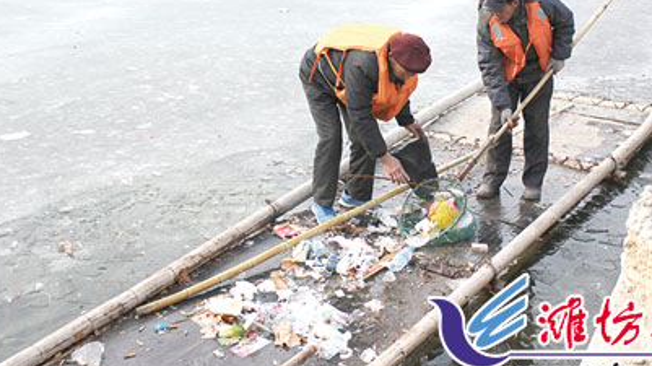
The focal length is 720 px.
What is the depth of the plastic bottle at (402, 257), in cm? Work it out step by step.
Edge pixels: (412, 246), (392, 272)
Physical span: about 18.6 cm
Span in the image = sqrt((412 - 392)^2 + (272 - 246)^2) = 33 px
Depth = focal length * physical span / span in the image = 720 * 18.6 / 33 = 405.8 cm
